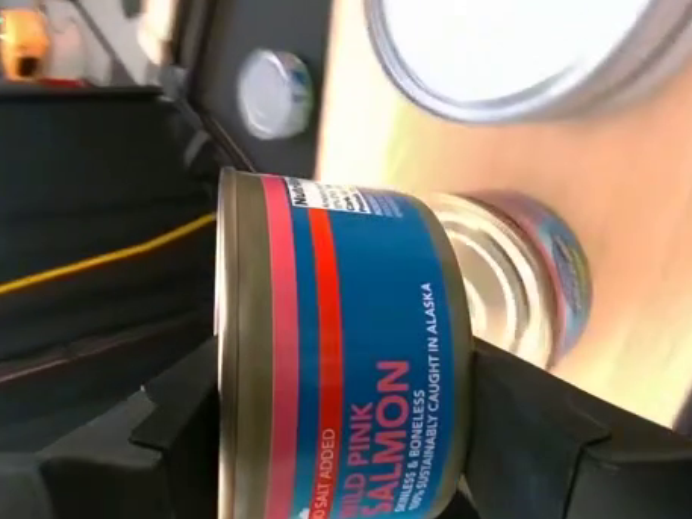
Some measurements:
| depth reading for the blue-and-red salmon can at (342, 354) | 3.1 inches. |
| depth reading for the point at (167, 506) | 2.1 inches. |
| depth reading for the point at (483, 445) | 3.4 inches. |
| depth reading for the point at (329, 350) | 3.1 inches. |
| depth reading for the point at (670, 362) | 7.1 inches. |
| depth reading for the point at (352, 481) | 3.2 inches. |
